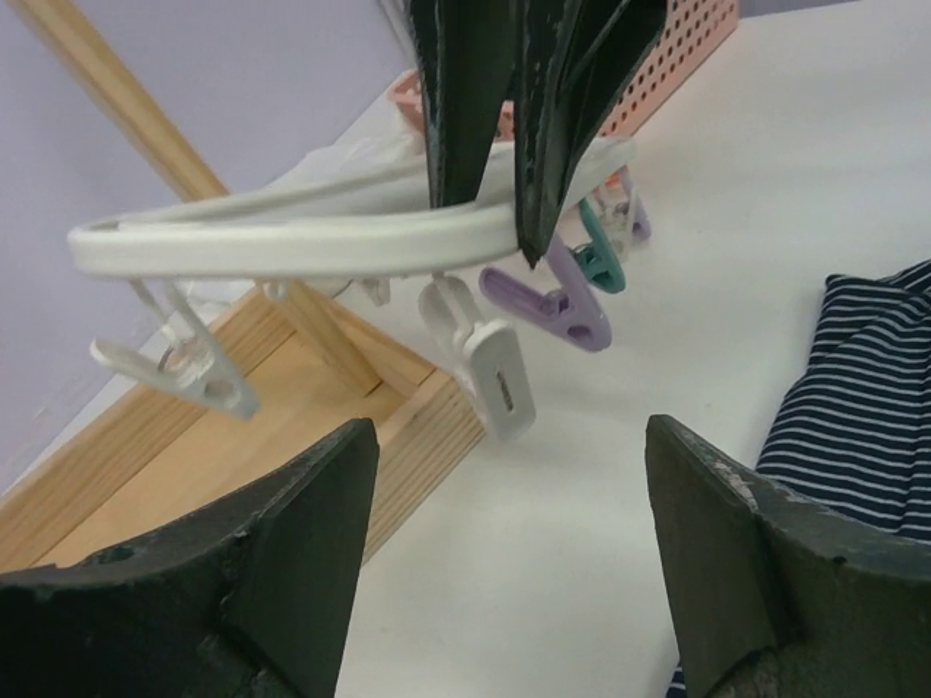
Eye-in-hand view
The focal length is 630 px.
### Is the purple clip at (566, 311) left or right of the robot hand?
right

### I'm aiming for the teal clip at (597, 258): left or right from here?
right

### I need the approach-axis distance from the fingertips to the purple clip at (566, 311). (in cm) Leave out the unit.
7.5

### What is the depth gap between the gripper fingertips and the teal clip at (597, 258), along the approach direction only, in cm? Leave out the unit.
12.8

